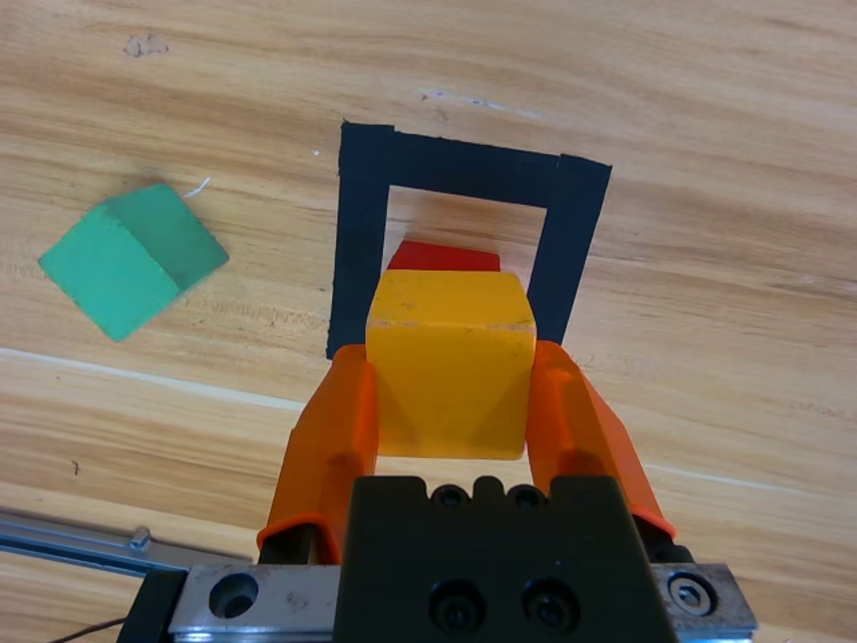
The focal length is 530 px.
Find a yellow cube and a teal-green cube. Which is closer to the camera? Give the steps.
Yellow cube: at (450, 334), depth: about 12.5 cm
Teal-green cube: at (138, 248), depth: about 18.4 cm
Comparison: 12.5 < 18.4
Answer: yellow cube
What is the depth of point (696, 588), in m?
0.08
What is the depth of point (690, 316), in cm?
21.6
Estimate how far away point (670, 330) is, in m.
0.22
